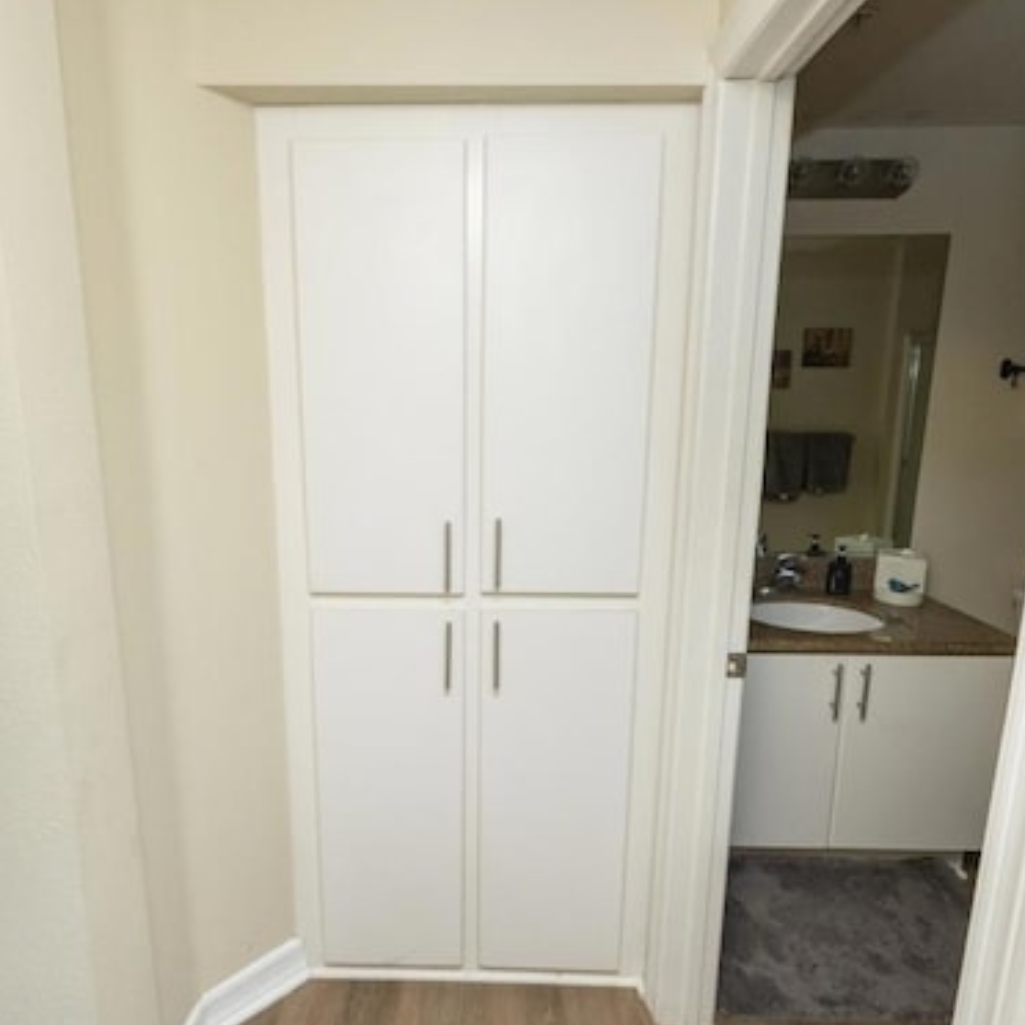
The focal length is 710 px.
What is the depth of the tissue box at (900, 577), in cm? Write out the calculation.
Edges: (900, 548), (900, 607)
Real span ≈ 20.2 cm
Apparent span = 607 − 548 = 59 px
Depth = focal length × real span ÷ apparent span = 710 × 20.2 ÷ 59 = 243.1 cm
